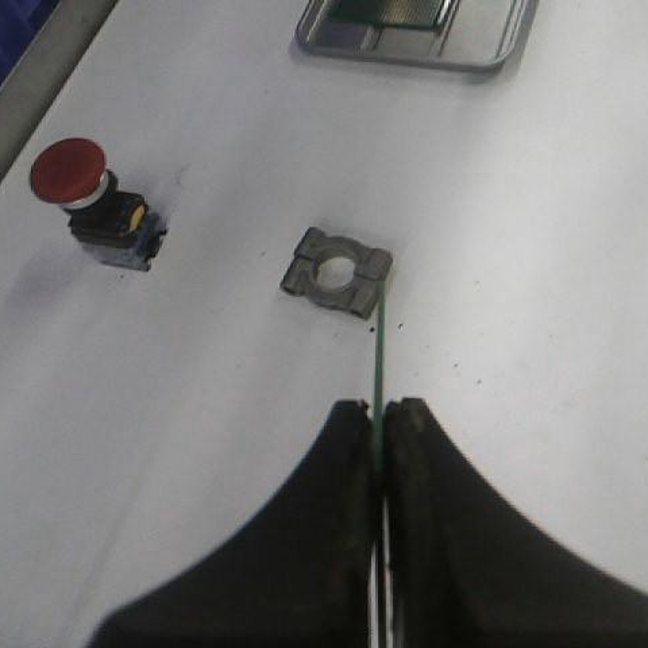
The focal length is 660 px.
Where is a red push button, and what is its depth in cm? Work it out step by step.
Pixel: (68, 169)
Opposite edges: (31, 170), (104, 170)
Size in pixels = 104 − 31 = 73 px
Actual size ≈ 3.5 cm
Depth = focal length × actual size / size in pixels = 660 × 3.5 / 73 = 31.6 cm
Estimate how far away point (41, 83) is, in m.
0.456
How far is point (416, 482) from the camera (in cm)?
9.2
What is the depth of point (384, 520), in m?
0.114
